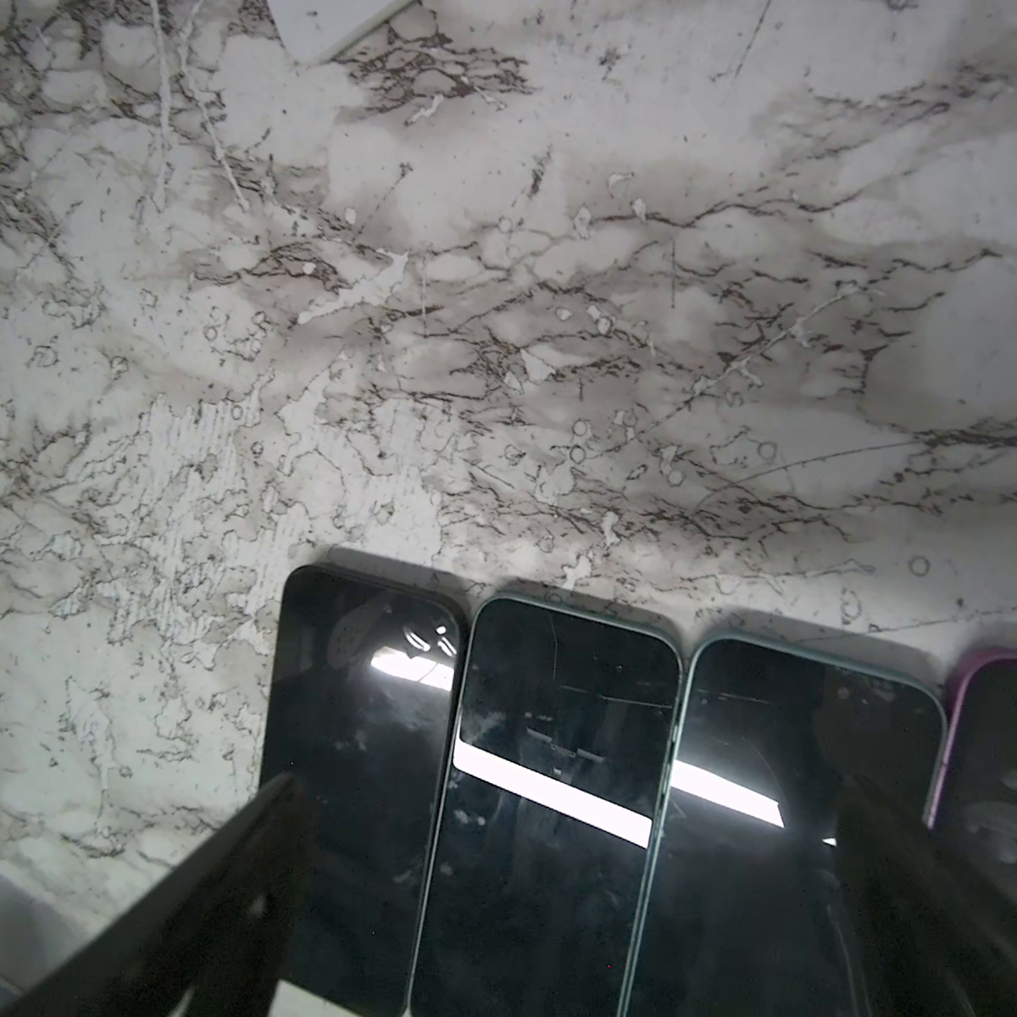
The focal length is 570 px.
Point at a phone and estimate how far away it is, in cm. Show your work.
Position in the image: (567, 704)
Edges: (444, 802), (650, 838)
Size in pixels = √((650 - 444)² + (838 - 802)²) = 209 px
True size ≈ 6.9 cm
Distance = focal length · true size / size in pixels = 570 · 6.9 / 209 = 18.8 cm
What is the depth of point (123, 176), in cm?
22.7
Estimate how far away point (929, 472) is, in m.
0.167
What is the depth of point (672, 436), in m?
0.183
